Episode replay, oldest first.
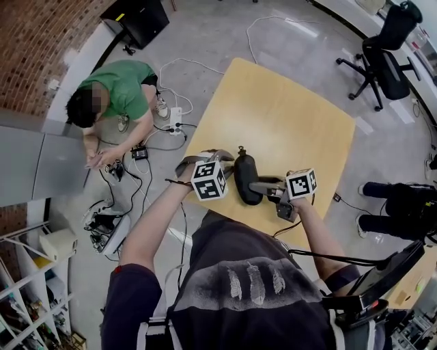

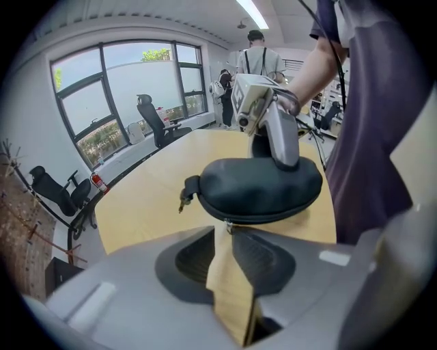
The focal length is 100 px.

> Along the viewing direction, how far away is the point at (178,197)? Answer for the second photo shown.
about 8.7 in
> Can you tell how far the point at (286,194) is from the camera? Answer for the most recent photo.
about 3.2 in
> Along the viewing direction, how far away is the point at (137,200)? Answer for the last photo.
about 8.8 in
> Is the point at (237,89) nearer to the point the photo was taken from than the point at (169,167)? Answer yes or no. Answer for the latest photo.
yes
